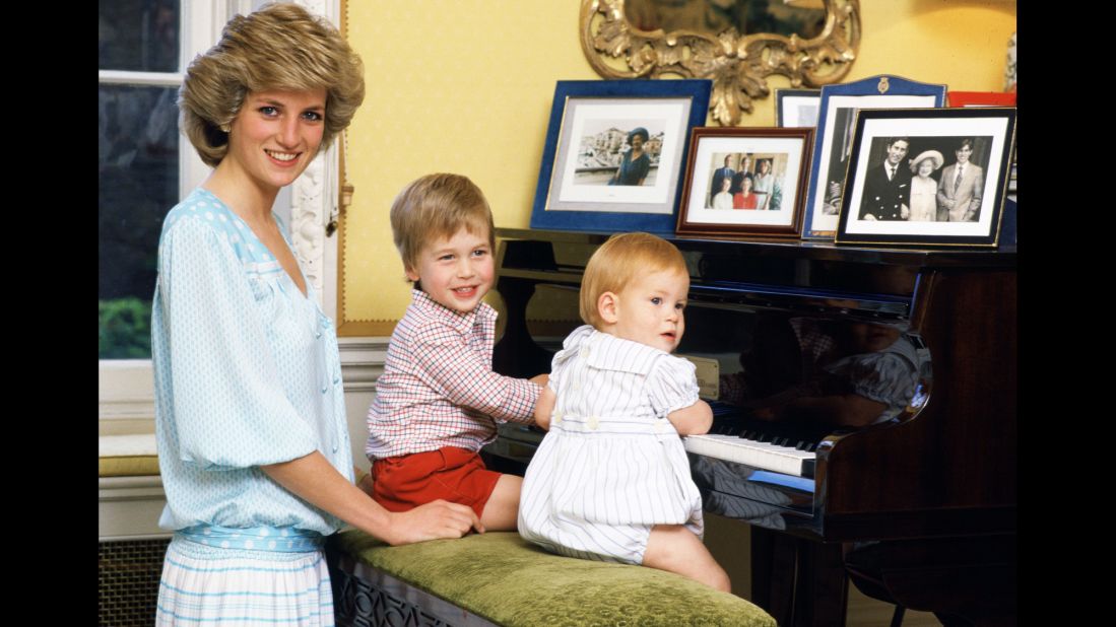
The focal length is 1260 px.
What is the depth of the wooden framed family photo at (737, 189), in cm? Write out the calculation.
Edge pixels: (683, 183), (808, 183)
Actual size ≈ 28.8 cm
Apparent size = 808 − 683 = 125 px
Distance = focal length × actual size / apparent size = 1260 × 28.8 / 125 = 290.3 cm
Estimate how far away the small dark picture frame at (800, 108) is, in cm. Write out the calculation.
Edge pixels: (775, 107), (819, 107)
Actual size ≈ 11.7 cm
Apparent size = 819 − 775 = 44 px
Distance = focal length × actual size / apparent size = 1260 × 11.7 / 44 = 335.0 cm
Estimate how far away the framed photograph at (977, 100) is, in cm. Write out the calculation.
Edge pixels: (947, 99), (1016, 99)
Actual size ≈ 16.5 cm
Apparent size = 1016 − 947 = 69 px
Distance = focal length × actual size / apparent size = 1260 × 16.5 / 69 = 301.3 cm
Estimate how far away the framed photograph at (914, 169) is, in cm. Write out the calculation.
Edge pixels: (844, 179), (1010, 179)
Actual size ≈ 33.0 cm
Apparent size = 1010 − 844 = 166 px
Distance = focal length × actual size / apparent size = 1260 × 33.0 / 166 = 250.5 cm
